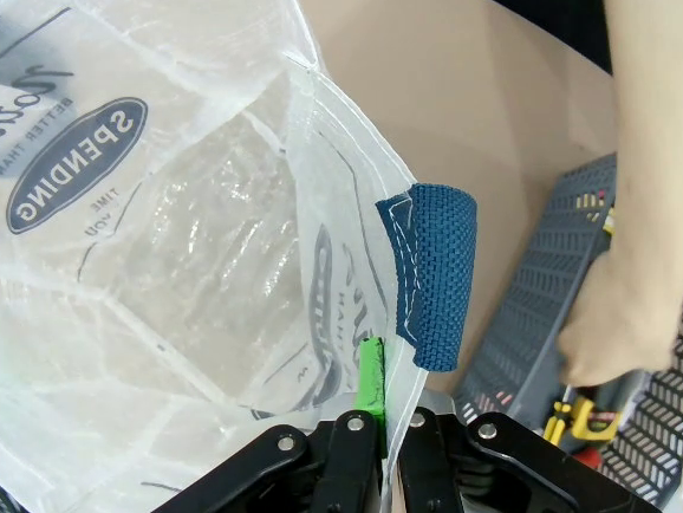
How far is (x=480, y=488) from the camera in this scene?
92 mm

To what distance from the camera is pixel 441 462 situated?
85 mm

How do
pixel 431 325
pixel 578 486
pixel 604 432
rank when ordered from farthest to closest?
pixel 604 432
pixel 431 325
pixel 578 486

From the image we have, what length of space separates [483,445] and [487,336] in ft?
0.968

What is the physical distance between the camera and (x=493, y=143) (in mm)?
373

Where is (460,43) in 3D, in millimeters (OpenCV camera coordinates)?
(115, -208, 374)

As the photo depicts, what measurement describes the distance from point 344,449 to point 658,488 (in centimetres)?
34.8

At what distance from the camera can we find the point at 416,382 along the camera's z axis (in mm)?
102

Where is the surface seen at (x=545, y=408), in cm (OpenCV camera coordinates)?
(18.2, 13.3, 33.8)

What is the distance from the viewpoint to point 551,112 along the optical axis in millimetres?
365

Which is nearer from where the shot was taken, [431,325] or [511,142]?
[431,325]

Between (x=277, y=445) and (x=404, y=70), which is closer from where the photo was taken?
(x=277, y=445)

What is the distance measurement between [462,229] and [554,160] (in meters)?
0.325

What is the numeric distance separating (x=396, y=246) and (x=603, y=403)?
0.338m

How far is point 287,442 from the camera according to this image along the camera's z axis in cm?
9.6

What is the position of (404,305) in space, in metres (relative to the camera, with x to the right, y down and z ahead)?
(0.016, 0.013, 0.110)

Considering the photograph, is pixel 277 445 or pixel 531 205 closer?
pixel 277 445

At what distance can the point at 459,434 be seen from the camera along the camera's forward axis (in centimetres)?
9.9

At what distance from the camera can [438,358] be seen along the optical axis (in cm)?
10.2

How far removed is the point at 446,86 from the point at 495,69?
0.054 m

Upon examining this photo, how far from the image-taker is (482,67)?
0.372 metres

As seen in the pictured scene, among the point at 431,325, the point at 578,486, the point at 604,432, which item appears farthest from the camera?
the point at 604,432

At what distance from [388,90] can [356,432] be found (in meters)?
0.350
